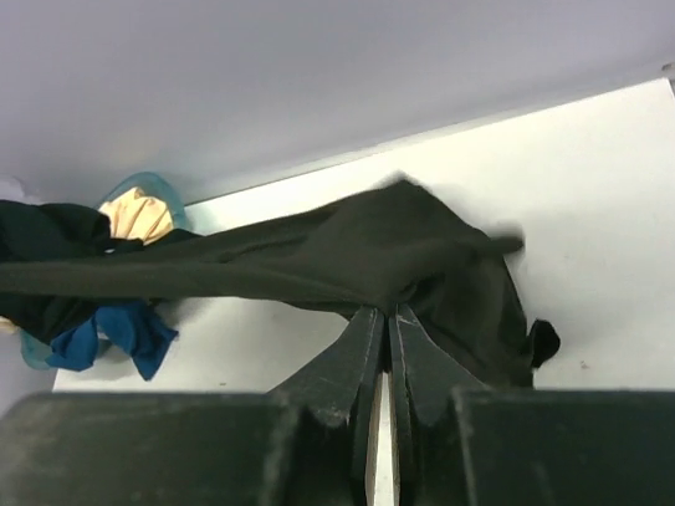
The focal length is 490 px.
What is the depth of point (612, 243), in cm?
61.0
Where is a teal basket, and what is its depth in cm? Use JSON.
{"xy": [153, 183], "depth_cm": 88.6}
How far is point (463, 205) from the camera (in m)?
0.714
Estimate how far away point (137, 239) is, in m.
0.849
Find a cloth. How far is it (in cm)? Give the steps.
Location: (139, 216)
Edges: (111, 230), (164, 204)
Size in pixels = √((164 - 111)² + (230 - 204)²) = 59 px
True size ≈ 10.6 cm
Distance from the camera = focal length · true size / size in pixels = 490 · 10.6 / 59 = 88.0 cm
